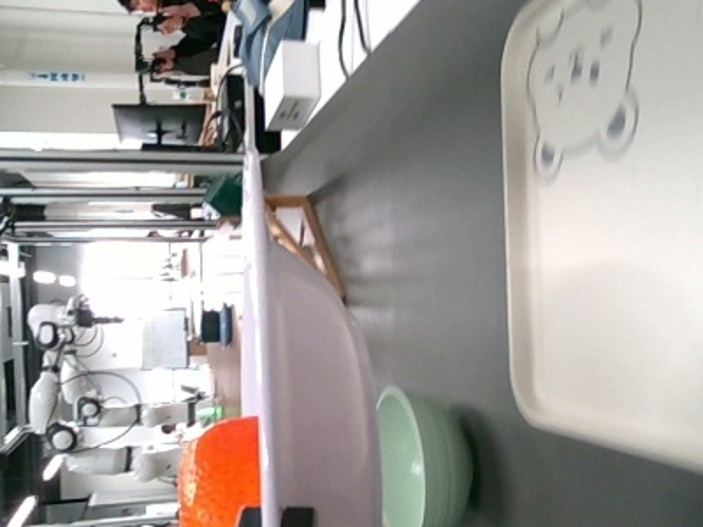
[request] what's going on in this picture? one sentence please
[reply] it's a sideways view of a grey tabletop with a cream tray, a green bowl or cup, a pale dish and something orange, with robot arms and people in the background.
[request] Could you work out the distance between the orange located at [220, 490] and the plate located at [322, 385] (inches)? Answer in a sentence.
[reply] The segment joining the orange located at [220, 490] and the plate located at [322, 385] has a length of 2.0 inches.
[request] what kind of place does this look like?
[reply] a robotics lab or workshop
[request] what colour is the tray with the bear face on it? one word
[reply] cream
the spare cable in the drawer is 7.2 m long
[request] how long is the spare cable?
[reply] 7.2 m
